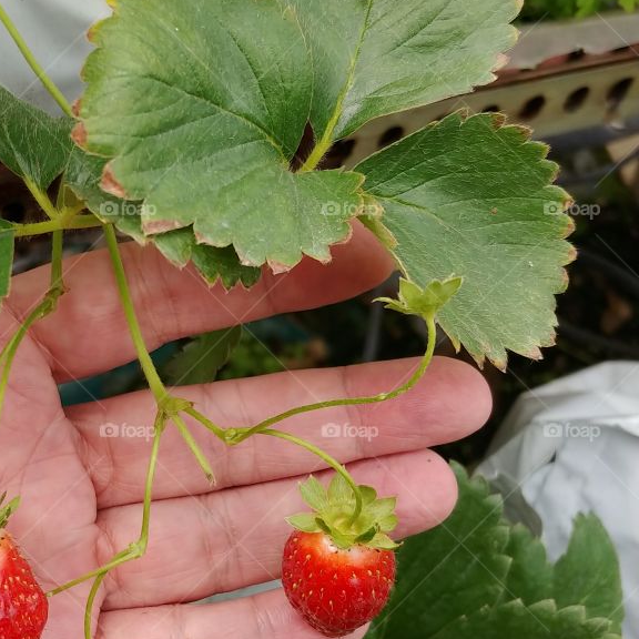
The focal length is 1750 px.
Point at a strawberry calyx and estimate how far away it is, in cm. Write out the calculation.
Position in the image: (346, 514)
Endpoints: (298, 492), (394, 527)
Size in pixels = sqrt((394 - 298)^2 + (527 - 492)^2) = 102 px
Real size: about 2.0 cm
Depth = focal length * real size / size in pixels = 1750 * 2.0 / 102 = 34.3 cm
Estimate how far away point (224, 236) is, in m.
0.33
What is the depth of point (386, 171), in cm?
35.7
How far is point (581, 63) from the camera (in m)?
0.47
